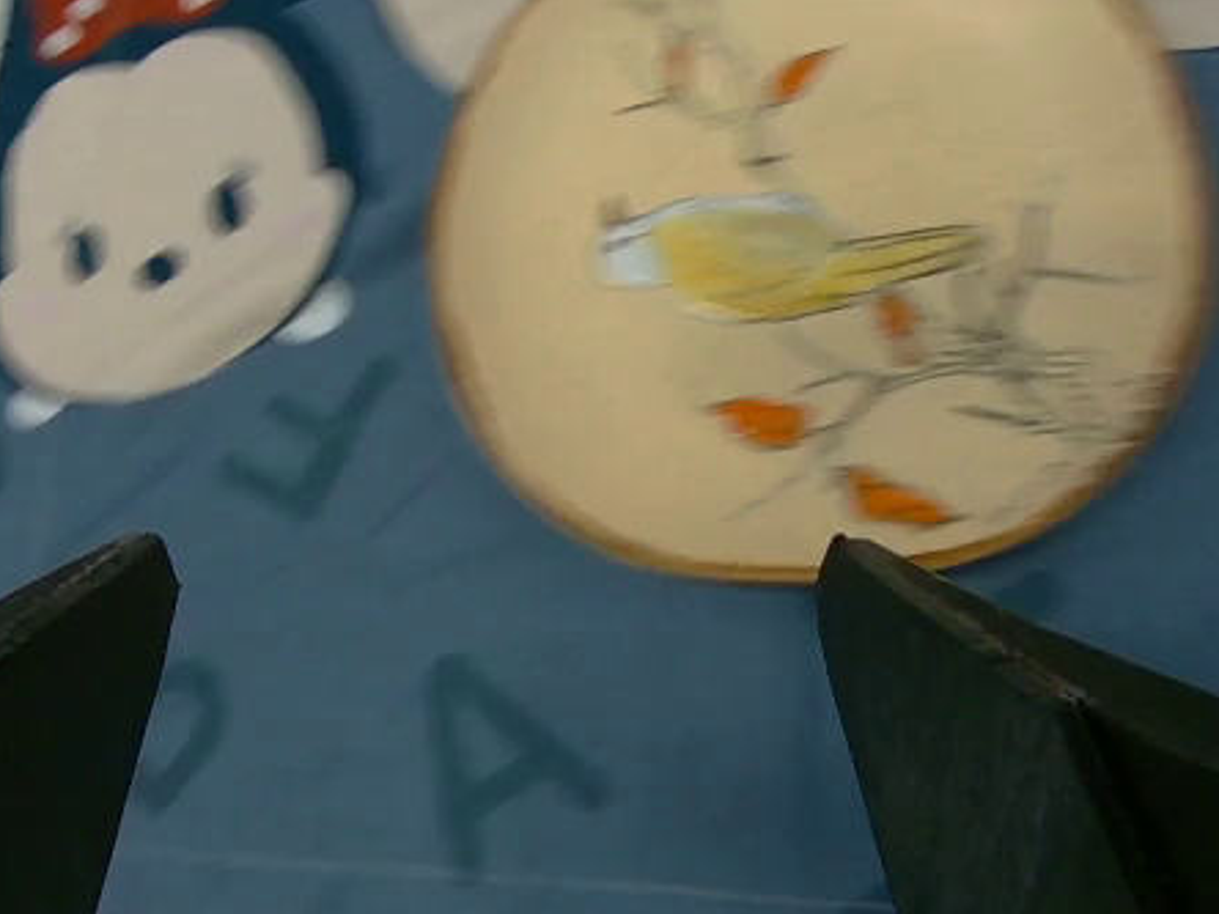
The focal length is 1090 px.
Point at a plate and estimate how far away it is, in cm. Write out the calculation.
Position in the image: (822, 207)
Edges: (432, 268), (1213, 190)
Size in the image = √((1213 - 432)² + (268 - 190)²) = 785 px
True size ≈ 20.1 cm
Distance = focal length · true size / size in the image = 1090 · 20.1 / 785 = 27.9 cm
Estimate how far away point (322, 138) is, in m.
0.354
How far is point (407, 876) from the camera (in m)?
0.302
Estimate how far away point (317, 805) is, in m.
0.314
